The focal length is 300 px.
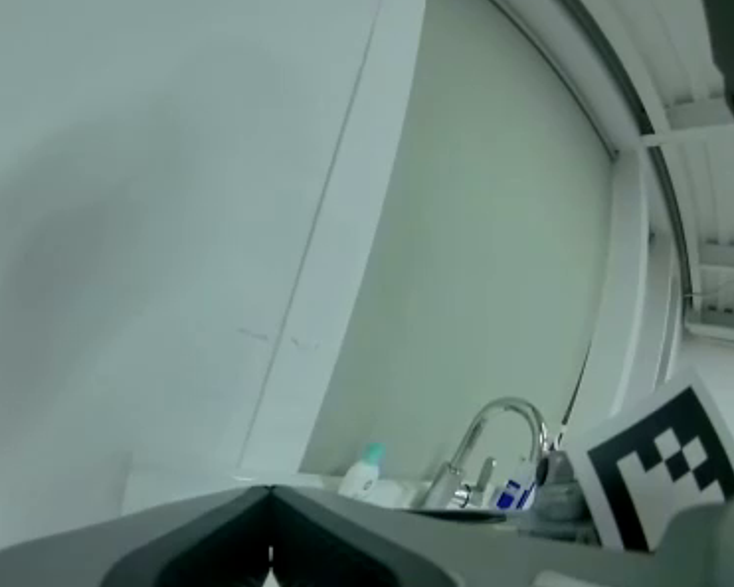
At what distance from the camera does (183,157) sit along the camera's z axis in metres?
0.311

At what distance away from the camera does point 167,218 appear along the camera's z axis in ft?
0.986

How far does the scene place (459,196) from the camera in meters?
0.815

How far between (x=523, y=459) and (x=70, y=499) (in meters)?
0.922

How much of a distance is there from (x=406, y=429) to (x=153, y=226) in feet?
2.329

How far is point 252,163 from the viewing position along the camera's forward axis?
1.179ft

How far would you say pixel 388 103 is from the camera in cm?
48.5

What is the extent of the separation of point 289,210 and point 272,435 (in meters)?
0.313

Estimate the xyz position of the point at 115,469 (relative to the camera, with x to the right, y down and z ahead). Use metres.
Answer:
(-0.309, 0.221, 0.245)

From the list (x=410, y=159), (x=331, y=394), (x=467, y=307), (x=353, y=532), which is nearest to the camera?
(x=353, y=532)

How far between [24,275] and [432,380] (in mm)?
836

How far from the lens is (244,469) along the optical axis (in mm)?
346

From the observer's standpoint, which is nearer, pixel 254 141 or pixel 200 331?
pixel 200 331

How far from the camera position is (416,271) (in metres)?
0.723

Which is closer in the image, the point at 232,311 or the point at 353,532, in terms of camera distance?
the point at 353,532

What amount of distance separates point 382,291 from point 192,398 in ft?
1.486

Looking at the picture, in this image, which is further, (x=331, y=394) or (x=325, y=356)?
(x=331, y=394)

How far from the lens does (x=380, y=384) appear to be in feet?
2.205

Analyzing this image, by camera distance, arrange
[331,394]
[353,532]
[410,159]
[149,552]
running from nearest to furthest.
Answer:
1. [149,552]
2. [353,532]
3. [331,394]
4. [410,159]

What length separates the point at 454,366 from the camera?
820 millimetres

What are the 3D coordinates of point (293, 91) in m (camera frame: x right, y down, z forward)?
(-0.087, -0.293, 0.393)

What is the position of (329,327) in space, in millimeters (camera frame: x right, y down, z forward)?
(-52, 47, 419)

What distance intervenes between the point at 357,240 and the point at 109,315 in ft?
1.133
